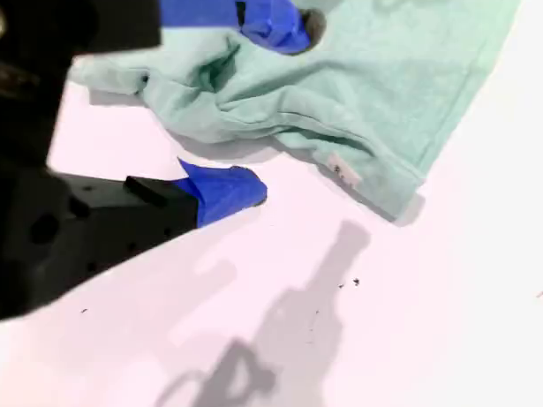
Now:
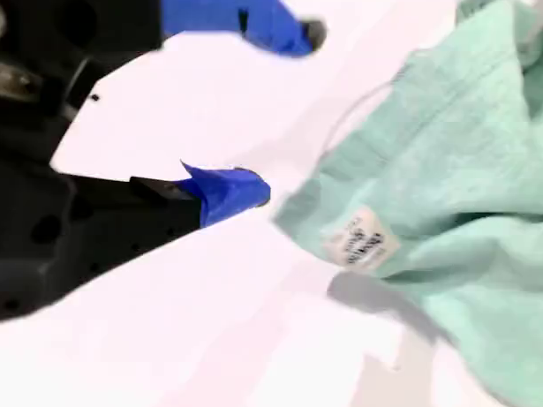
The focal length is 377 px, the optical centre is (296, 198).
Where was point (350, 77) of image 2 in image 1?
out of view
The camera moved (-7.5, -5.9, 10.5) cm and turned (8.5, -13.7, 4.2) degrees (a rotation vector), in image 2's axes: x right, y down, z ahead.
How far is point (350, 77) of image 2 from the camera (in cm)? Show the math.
In image 1: out of view, so can't triangulate
Estimated depth ≈ 22.0 cm
